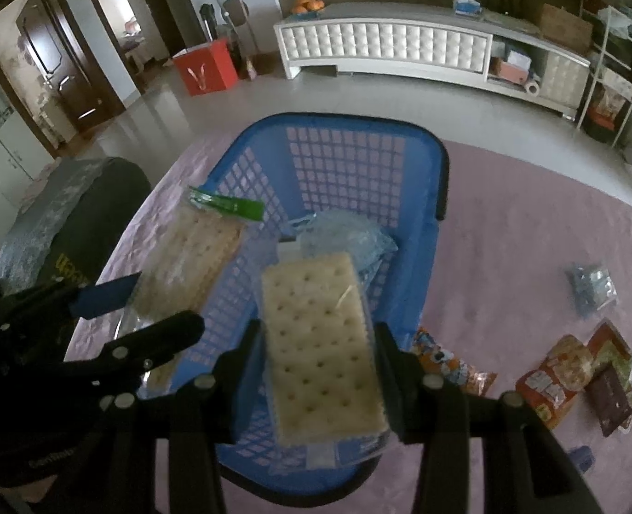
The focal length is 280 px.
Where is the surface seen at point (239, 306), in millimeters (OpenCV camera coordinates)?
(-74, 48, 265)

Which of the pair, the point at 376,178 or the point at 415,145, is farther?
the point at 376,178

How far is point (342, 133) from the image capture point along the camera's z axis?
22.5cm

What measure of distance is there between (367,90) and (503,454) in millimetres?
1493

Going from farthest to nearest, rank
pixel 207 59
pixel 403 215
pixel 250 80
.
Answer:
pixel 250 80
pixel 207 59
pixel 403 215

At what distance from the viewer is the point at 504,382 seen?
0.197 meters

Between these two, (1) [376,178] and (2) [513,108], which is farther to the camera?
(2) [513,108]

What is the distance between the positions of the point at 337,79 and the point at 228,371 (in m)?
1.612

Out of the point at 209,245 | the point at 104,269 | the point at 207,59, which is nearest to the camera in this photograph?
the point at 209,245

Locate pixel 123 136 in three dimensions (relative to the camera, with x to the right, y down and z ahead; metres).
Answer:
(-1.474, -0.916, 1.635)

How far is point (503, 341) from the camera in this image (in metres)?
0.216

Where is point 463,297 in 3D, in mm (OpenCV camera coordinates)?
(144, 40, 247)

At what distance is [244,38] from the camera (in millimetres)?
1447

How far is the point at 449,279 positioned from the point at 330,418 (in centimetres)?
21.3

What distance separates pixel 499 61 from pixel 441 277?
4.637 feet

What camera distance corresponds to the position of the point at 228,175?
222 mm

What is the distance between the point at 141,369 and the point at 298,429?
0.067 m

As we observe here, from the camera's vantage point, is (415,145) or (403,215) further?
(403,215)

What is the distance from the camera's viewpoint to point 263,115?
50.29 inches

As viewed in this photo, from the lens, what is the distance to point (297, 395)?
9.9cm

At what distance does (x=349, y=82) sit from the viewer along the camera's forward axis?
1292 mm

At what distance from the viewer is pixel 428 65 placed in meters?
1.085

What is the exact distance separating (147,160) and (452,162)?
158.8cm
